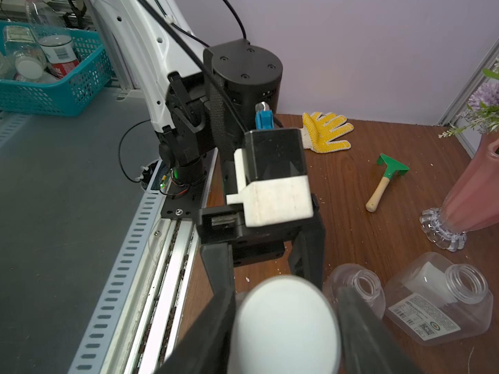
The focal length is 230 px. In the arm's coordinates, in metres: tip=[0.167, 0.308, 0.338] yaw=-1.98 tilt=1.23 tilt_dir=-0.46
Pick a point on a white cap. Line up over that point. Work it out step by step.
White cap: pixel (287, 321)
Spot straight below the gripper: (278, 301)
Offset right in the picture ≈ 0.000 m
Offset up in the picture ≈ -0.011 m
Picture right, in the arm's axes = (cos(yaw), sin(yaw)) = (cos(-1.98), sin(-1.98)) = (-0.398, -0.917)
Picture up, in the arm's axes = (-sin(yaw), cos(yaw)) = (0.917, -0.398)
Move = offset right * picture right + offset up * picture up = 0.000 * (-0.398, -0.917) + (-0.011) * (0.917, -0.398) = (-0.010, 0.004) m
Goal = tip + move = (0.167, 0.308) + (-0.010, 0.004) = (0.157, 0.312) m
Distance to move = sqrt((-0.010)^2 + 0.004^2) = 0.011 m
Lined up already (within 0.02 m)? 0.011 < 0.02, so yes
